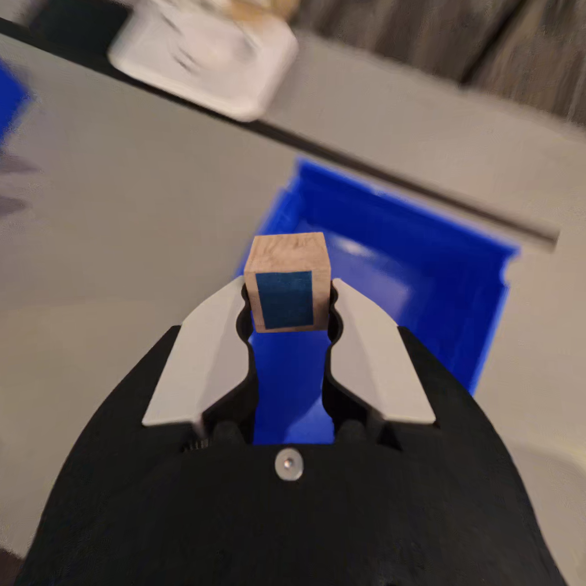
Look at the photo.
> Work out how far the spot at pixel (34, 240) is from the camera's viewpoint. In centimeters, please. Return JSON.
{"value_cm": 32.1}
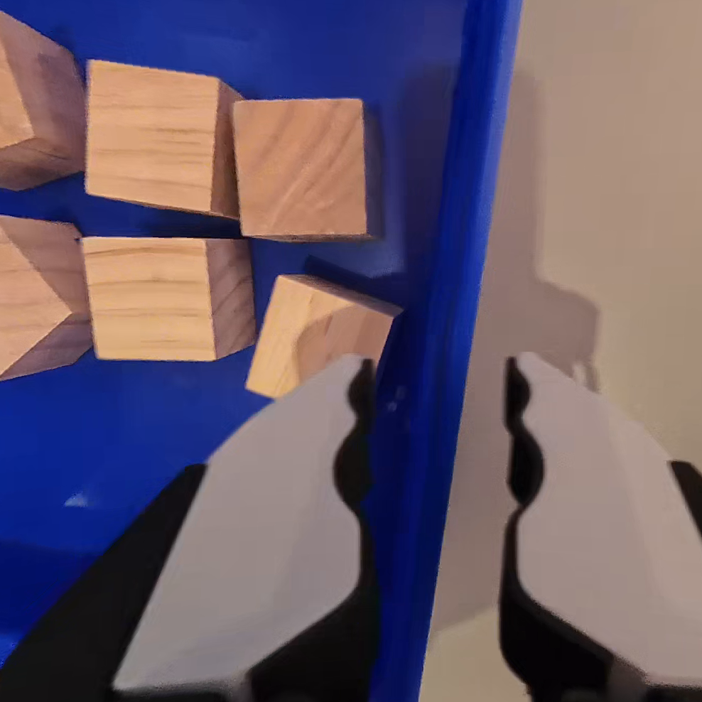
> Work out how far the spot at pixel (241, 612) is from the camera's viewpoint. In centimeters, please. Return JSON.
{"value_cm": 7.2}
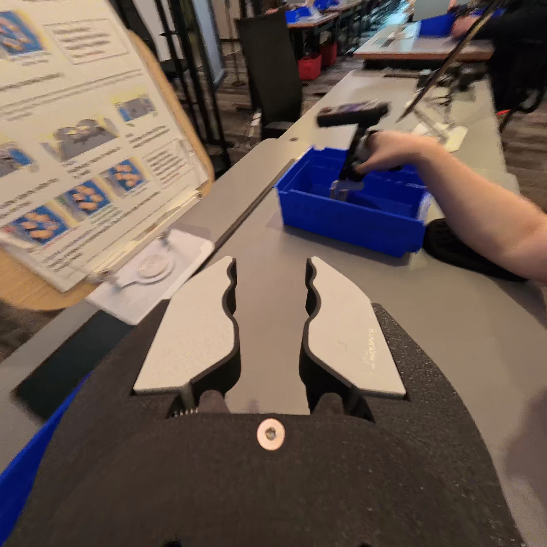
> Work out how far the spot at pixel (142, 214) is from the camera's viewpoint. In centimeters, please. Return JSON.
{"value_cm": 33.0}
